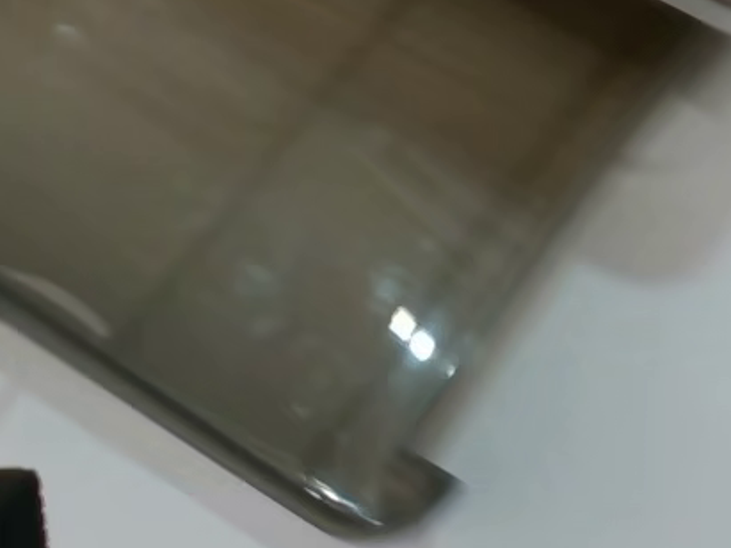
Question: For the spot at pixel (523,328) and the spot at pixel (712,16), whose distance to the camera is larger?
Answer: spot at pixel (523,328)

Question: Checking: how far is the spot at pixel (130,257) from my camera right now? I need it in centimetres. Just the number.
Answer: 32.7

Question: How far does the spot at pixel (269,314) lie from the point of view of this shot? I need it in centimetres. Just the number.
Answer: 32.5

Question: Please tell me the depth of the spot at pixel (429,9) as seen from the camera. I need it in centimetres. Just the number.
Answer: 34.9

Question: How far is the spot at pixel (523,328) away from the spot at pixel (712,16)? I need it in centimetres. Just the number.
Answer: 11.1

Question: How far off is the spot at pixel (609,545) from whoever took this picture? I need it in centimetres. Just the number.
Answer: 31.3

